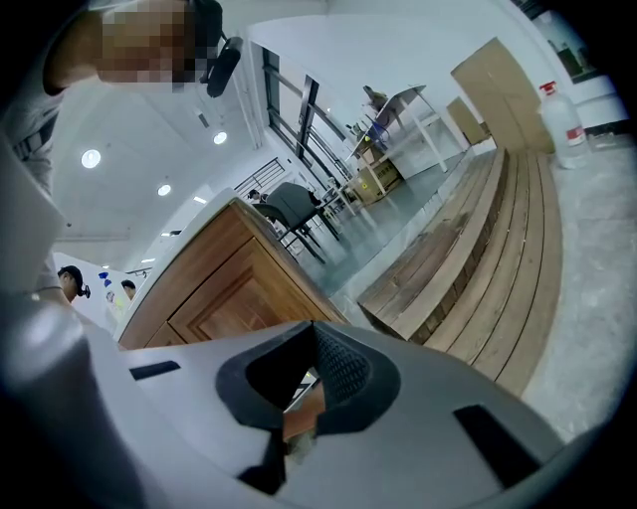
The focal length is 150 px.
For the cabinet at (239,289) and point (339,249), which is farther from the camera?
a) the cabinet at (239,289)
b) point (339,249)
b

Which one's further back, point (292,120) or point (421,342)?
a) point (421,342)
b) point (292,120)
b

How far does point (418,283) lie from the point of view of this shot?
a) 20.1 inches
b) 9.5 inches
a

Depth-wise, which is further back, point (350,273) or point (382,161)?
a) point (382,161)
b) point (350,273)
a

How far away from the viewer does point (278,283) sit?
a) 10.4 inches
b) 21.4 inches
a

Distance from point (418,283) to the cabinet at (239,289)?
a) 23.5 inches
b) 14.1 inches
a

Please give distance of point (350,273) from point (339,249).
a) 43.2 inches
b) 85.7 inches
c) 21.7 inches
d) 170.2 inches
c

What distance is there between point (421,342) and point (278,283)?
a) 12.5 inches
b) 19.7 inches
b

